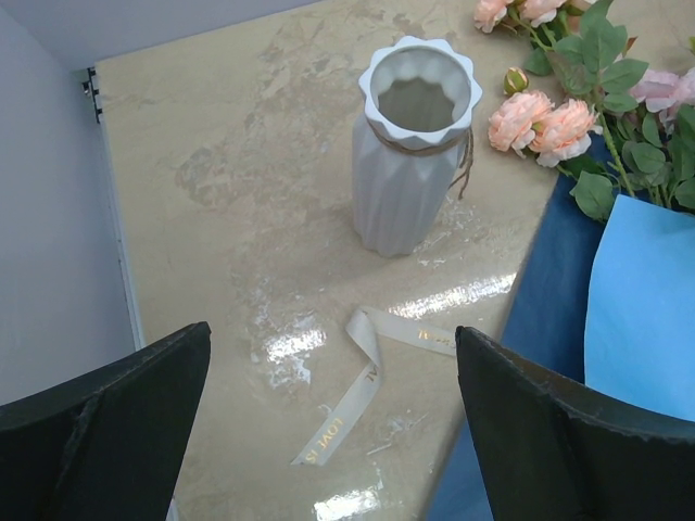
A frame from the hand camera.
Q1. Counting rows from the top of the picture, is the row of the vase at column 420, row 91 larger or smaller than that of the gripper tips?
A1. Smaller

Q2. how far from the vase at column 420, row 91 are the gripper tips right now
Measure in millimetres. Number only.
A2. 193

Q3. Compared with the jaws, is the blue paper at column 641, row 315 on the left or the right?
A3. right

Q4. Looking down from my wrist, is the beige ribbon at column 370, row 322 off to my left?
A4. No

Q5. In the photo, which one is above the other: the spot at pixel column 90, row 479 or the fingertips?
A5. The fingertips

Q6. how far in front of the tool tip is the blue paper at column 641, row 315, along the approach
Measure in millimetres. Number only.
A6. 157

